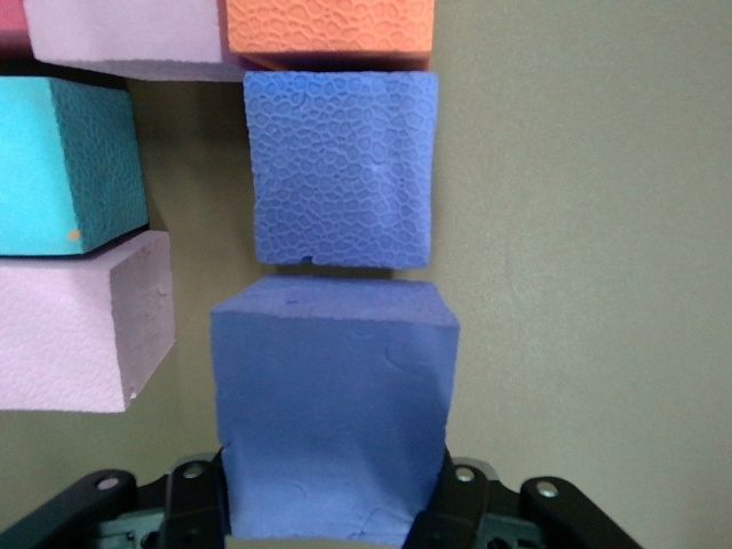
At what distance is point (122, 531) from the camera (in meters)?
0.102

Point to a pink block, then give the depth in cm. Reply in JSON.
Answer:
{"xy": [120, 28], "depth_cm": 13.1}

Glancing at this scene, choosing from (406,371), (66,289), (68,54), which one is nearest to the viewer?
(406,371)

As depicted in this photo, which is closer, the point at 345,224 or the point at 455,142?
the point at 345,224

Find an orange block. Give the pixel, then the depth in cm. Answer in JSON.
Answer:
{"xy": [329, 25], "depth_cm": 12.3}

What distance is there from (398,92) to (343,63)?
0.020 meters

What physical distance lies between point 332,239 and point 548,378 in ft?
0.459

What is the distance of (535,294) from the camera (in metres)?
0.204

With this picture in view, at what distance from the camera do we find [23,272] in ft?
0.508

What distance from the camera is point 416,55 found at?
0.410 feet

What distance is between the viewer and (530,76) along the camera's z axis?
0.175 metres

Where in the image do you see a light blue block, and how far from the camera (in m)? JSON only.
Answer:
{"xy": [69, 166], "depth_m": 0.150}

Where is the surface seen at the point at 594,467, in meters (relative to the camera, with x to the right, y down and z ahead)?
(0.118, 0.099, 0.231)

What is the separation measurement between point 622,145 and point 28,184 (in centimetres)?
22.3

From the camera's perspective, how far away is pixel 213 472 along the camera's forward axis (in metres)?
0.115

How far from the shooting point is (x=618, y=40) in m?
0.168

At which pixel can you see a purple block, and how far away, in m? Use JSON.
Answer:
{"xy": [333, 400], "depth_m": 0.106}

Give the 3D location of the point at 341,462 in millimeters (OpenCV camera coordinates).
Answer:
(-7, 45, 109)

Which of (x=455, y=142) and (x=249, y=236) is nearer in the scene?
(x=455, y=142)

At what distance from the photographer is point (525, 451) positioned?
232mm

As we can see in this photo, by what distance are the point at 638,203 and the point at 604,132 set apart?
0.112ft
